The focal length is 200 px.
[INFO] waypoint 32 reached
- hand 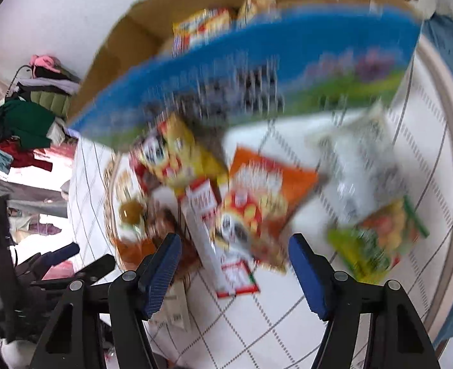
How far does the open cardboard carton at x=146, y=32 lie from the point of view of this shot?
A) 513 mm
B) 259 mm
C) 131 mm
B
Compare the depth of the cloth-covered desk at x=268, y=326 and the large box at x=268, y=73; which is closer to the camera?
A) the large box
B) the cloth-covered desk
A
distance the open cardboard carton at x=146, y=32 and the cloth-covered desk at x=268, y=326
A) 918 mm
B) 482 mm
B
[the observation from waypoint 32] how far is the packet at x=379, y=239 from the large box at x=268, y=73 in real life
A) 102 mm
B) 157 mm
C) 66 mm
B
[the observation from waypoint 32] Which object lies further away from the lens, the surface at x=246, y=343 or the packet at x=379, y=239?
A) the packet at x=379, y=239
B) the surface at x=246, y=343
B
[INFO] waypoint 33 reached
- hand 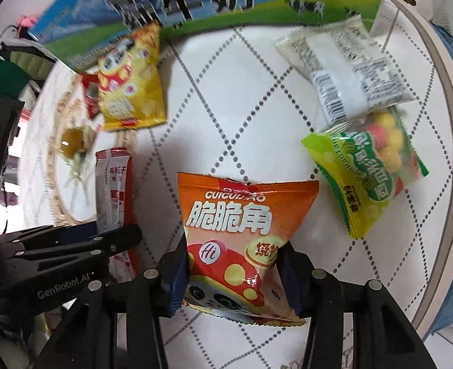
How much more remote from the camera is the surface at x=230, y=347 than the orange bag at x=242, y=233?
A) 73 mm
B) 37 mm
B
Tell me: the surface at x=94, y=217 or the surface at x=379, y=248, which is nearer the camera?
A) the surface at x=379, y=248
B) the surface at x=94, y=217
A
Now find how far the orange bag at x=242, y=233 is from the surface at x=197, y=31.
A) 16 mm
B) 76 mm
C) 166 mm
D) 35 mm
C
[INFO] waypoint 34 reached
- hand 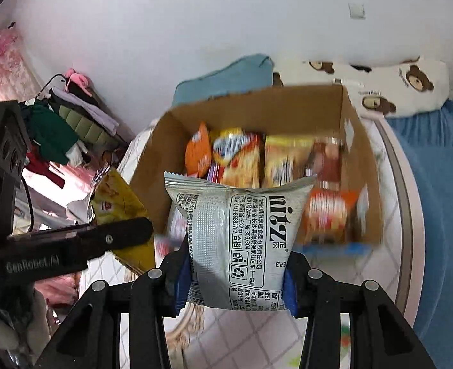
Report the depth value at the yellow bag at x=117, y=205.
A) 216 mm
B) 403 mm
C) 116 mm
C
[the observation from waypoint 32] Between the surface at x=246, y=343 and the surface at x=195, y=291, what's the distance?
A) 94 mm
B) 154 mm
A
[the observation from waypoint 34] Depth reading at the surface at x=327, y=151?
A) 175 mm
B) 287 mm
B
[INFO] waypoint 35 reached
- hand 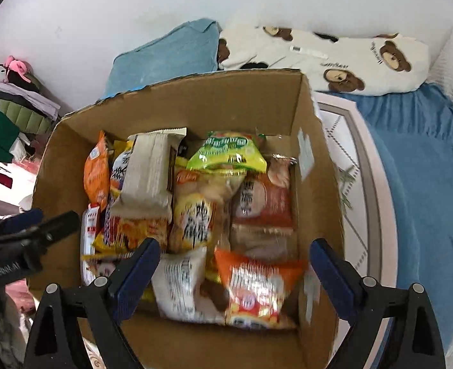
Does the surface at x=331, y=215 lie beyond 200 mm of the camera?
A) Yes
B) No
B
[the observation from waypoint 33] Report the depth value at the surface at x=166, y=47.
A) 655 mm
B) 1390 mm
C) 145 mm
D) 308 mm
C
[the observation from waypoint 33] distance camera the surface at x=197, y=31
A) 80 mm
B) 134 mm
B
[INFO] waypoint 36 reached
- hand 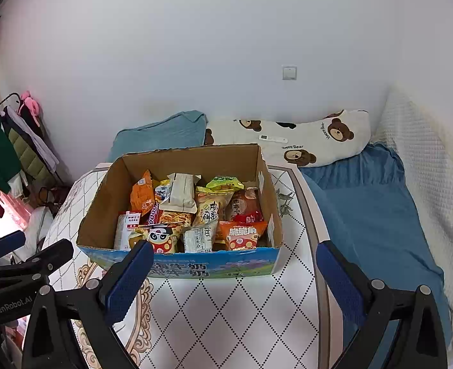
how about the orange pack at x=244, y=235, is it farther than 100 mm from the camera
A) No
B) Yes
B
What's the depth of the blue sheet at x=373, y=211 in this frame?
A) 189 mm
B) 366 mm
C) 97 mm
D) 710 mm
D
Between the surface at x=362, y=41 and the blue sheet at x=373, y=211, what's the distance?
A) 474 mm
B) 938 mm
B
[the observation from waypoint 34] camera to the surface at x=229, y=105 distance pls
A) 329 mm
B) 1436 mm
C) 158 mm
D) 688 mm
A
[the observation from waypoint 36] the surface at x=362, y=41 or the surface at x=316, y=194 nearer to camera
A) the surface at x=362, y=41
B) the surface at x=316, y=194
B
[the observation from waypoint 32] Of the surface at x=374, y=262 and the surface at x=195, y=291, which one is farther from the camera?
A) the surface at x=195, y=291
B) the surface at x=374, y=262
A
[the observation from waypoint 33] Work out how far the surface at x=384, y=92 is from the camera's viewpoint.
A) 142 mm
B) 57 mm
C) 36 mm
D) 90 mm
D
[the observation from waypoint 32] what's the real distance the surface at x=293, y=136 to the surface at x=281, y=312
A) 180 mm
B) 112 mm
A
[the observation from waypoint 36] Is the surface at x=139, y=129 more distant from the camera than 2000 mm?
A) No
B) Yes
A
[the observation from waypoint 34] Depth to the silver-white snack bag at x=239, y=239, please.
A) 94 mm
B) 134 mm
A
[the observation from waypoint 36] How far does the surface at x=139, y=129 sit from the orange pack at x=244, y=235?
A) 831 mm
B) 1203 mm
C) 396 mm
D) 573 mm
B
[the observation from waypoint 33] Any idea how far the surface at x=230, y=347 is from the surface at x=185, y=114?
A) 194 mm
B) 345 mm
A
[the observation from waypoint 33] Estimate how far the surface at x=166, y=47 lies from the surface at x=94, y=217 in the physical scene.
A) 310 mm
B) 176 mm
B
